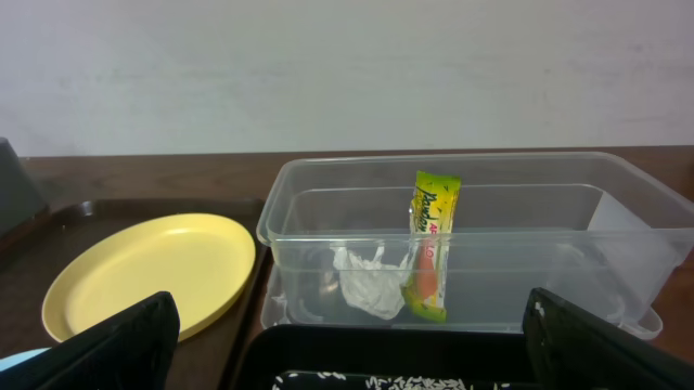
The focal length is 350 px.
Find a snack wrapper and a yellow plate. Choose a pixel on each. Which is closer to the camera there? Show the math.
Snack wrapper: pixel (437, 190), depth ≈ 32.6 cm
Yellow plate: pixel (184, 255), depth ≈ 38.0 cm
Depths: 32.6 < 38.0
Answer: snack wrapper
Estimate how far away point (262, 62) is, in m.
0.556
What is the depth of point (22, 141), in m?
0.650
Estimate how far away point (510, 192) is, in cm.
35.4
